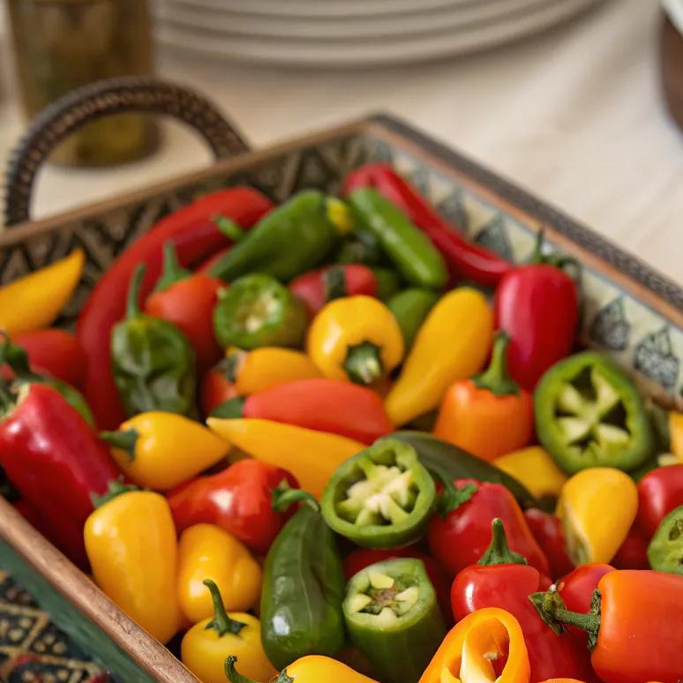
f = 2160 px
Find the distance between the red chili pepper seen at x=148, y=251 and the spot at pixel x=590, y=664. Use inches. Digits only.
Answer: 13.7
Find the distance between the sliced jalapeno ring seen at x=379, y=496 and the spot at pixel x=664, y=649. Use inches. Digits only.
Answer: 5.7
Find the distance between the spot at pixel x=126, y=167 and the green jalapeno pepper seen at x=301, y=585. Use inches. Digits only.
Answer: 18.7
Which one is more in the foreground, the green jalapeno pepper seen at x=301, y=585 or the red chili pepper seen at x=148, y=251?
Answer: green jalapeno pepper
